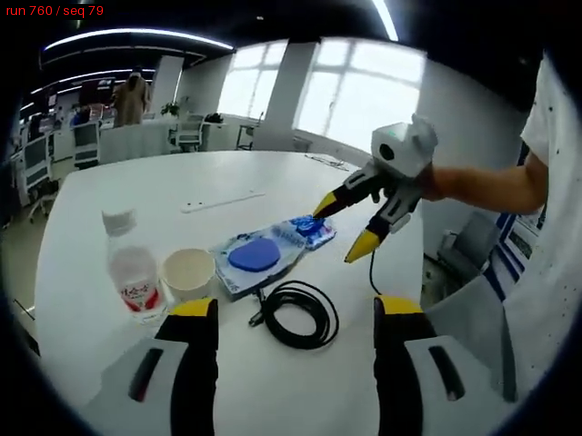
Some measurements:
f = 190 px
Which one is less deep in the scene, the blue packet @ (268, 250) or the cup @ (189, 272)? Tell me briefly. The cup.
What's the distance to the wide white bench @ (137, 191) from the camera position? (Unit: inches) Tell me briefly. Close to 17.1 in.
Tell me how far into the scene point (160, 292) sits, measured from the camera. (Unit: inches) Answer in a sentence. The camera is 6.1 in from point (160, 292).
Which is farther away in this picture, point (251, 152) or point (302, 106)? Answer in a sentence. Point (302, 106) is the farther one.
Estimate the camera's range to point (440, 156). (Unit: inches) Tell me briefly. Maybe 68.6 in.
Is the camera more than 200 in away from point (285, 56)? No
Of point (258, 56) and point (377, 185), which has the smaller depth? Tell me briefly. Should be point (377, 185).
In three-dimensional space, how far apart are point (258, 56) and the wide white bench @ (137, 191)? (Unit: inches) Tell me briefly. About 160.3 in, straight-line.
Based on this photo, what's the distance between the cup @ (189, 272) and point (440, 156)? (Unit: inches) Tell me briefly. 99.9 in
